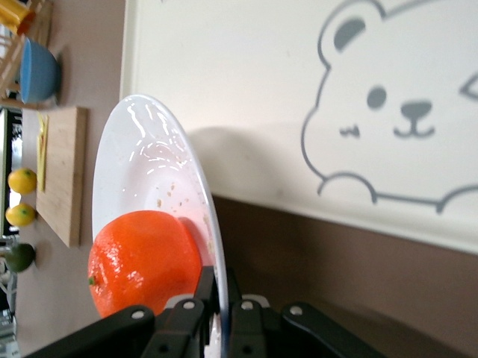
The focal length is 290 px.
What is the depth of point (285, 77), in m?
0.175
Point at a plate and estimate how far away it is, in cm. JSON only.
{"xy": [148, 169], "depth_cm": 24.2}
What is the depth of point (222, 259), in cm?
12.5
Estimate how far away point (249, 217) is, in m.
0.197
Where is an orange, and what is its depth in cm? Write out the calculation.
Position in the image: (145, 259)
Edges: (88, 265), (200, 260)
Size in pixels = sqrt((200 - 88)**2 + (265 - 260)**2) = 112 px
Actual size ~ 7.0 cm
Distance = focal length * actual size / size in pixels = 290 * 7.0 / 112 = 18.1 cm
